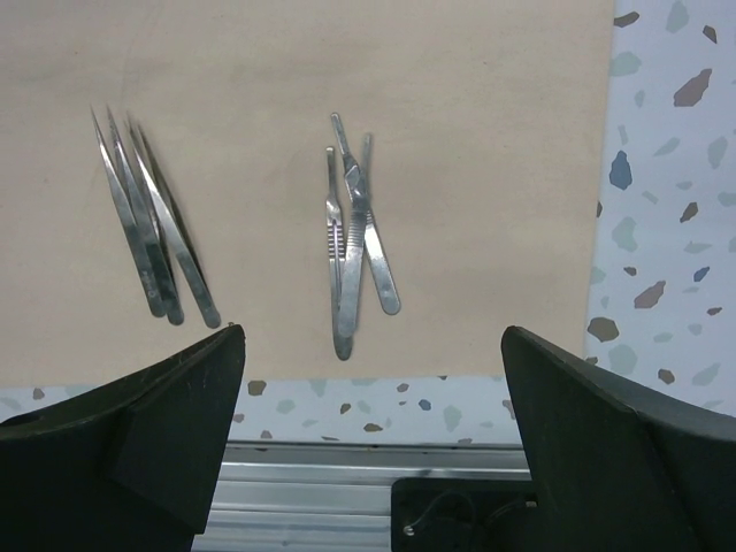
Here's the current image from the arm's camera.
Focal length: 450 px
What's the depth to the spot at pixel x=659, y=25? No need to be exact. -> I'd say 23 centimetres.
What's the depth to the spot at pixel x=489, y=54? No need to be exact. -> I'd say 24 centimetres.
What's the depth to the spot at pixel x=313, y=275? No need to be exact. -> I'd say 28 centimetres.
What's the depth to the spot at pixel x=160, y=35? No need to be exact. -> I'd say 24 centimetres.
